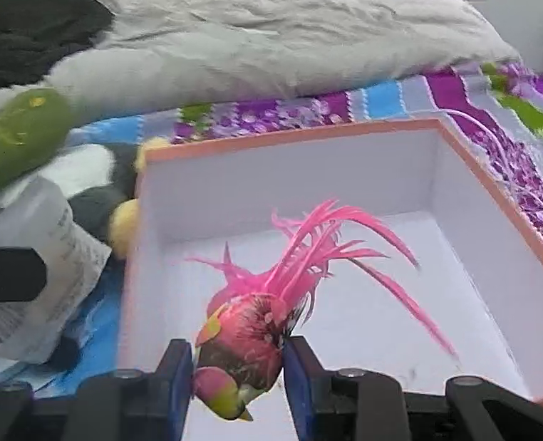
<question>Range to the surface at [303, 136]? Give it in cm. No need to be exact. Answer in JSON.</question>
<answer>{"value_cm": 53}</answer>
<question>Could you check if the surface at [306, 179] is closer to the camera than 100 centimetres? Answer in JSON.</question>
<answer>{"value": true}</answer>
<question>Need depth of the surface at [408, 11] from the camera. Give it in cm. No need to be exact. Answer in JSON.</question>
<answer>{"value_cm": 103}</answer>
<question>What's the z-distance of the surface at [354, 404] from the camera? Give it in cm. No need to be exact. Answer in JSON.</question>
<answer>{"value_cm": 10}</answer>
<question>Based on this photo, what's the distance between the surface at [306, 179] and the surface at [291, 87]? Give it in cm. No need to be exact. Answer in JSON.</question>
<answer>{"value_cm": 28}</answer>
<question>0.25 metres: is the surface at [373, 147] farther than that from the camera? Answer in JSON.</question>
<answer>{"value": true}</answer>
